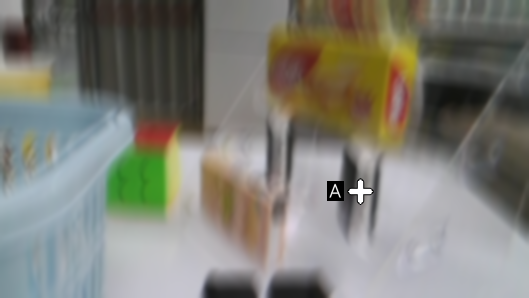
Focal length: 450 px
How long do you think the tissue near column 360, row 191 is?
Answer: 8.3 cm
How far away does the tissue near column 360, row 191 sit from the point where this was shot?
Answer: 39.8 cm
